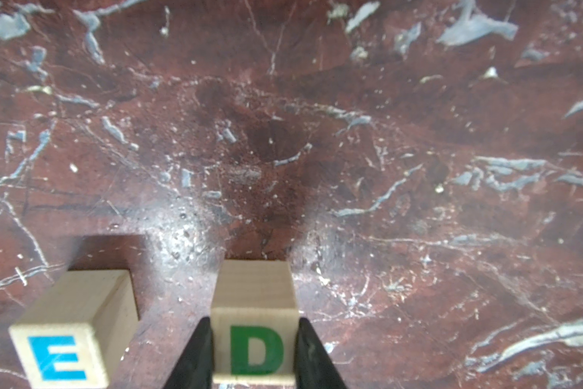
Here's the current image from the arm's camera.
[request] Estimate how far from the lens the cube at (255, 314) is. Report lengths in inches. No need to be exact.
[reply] Roughly 3 inches from the viewpoint.
